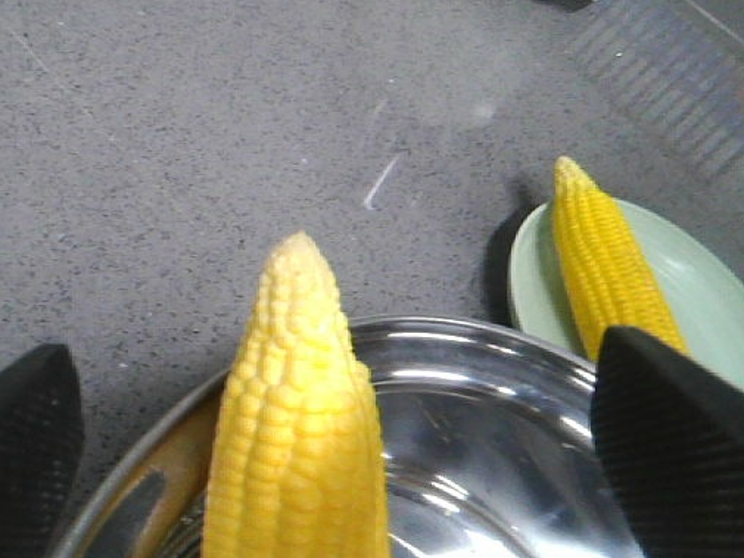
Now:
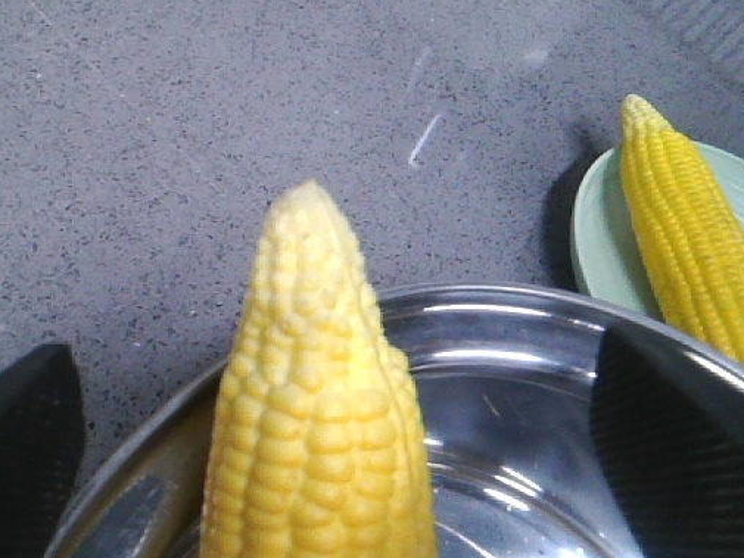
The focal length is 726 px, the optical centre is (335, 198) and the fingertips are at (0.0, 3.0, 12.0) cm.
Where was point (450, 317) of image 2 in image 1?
[401, 342]
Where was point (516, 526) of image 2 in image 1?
[446, 525]
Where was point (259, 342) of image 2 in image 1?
[259, 353]
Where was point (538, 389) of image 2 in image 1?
[471, 404]
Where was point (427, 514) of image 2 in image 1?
[382, 491]
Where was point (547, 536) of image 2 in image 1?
[472, 534]
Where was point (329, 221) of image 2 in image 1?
[314, 263]
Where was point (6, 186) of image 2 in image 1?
[6, 218]
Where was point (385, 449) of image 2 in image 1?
[352, 436]
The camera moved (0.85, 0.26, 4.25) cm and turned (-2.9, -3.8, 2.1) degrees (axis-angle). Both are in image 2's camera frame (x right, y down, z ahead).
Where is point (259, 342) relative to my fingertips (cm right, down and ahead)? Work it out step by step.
Match in image 1: (259, 353)
Lens distortion: small
Without the rotation = (259, 353) rotated by (2.9, 3.8, -2.1) degrees = (313, 316)
Parallax in x = 313 - 259 = 54 px
Pixels from centre = 313 - 335 = -22 px
Depth = (focal length * move right - pixels from centre * move ahead) / parallax = (726 * 0.85 - (-22) * 4.25) / 54 = (617.1 - (-93.5)) / 54 = 710.6 / 54 = 13.2 cm
Right of the camera = (x - centre x) * depth / focal length = (259 - 335) * 13.2 / 726 = -1.4 cm
Down from the camera = (y - centre y) * depth / focal length = (342 - 198) * 13.2 / 726 = 2.6 cm
From the fingertips = (right, down, depth) - fingertips = (-1.4, 2.6, 13.2) - (0.0, 3.0, 12.0) = (-1.4, -0.4, 1.2) cm
Would closing now pinch that exact spot? maybe
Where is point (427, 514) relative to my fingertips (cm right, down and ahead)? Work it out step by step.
Match in image 1: (382, 491)
Lens distortion: small
Without the rotation = (382, 491) rotated by (2.9, 3.8, -2.1) degrees = (439, 448)
Parallax in y = 448 - 514 = -66 px
Pixels from centre = 448 - 198 = 250 px
Depth = (focal length * move down - pixels from centre * move ahead) / parallax = (726 * 0.26 - 250 * 4.25) / (-66) = (188.76 - 1062.5) / (-66) = -873.74 / (-66) = 13.2 cm
Right of the camera = (x - centre x) * depth / focal length = (427 - 335) * 13.2 / 726 = 1.7 cm
Down from the camera = (y - centre y) * depth / focal length = (514 - 198) * 13.2 / 726 = 5.7 cm
From the fingertips = (right, down, depth) - fingertips = (1.7, 5.7, 13.2) - (0.0, 3.0, 12.0) = (1.7, 2.7, 1.2) cm
Would closing now pinch that exact spot? no
